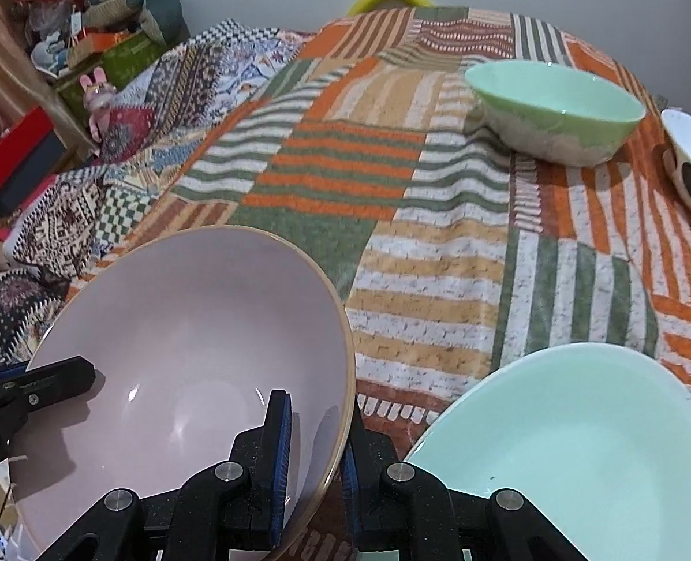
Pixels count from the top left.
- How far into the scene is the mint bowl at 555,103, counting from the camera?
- 246 millimeters
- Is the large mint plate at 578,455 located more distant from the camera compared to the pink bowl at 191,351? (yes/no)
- no
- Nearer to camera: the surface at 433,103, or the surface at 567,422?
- the surface at 567,422
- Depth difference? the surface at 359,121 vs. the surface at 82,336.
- 152 millimeters
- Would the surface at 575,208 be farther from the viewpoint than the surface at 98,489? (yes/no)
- yes
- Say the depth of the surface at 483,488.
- 121 millimeters
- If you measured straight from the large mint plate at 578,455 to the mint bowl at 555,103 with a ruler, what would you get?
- 275 millimeters
